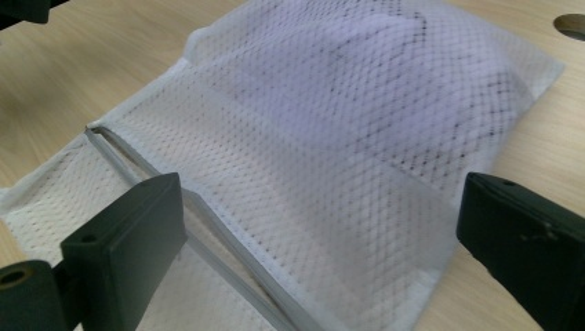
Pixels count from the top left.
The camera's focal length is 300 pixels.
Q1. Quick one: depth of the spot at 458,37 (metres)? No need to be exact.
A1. 0.19 metres

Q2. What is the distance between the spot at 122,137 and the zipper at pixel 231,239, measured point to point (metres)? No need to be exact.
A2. 0.14 metres

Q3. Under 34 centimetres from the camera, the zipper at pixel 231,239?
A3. yep

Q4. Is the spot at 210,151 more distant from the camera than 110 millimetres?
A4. yep

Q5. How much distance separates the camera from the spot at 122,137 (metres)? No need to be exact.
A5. 0.25 metres

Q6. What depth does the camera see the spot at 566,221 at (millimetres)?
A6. 66 millimetres

